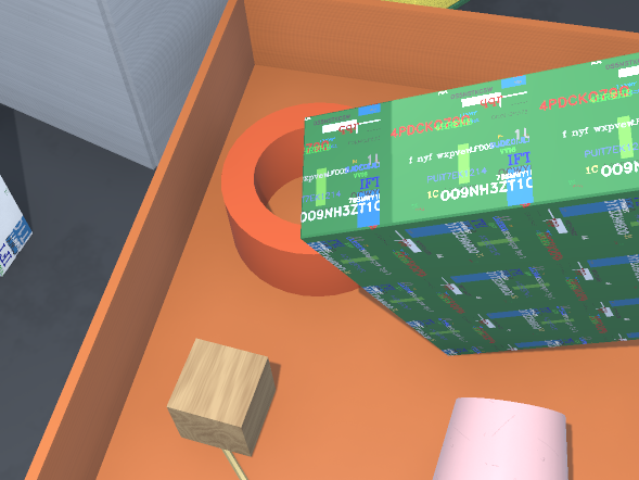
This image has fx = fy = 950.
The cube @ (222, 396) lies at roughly 19.8 inches from the camera.
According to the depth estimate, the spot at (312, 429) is 21.2 inches from the camera.
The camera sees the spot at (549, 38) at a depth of 23.9 inches.
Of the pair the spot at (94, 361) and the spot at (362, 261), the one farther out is the spot at (94, 361).
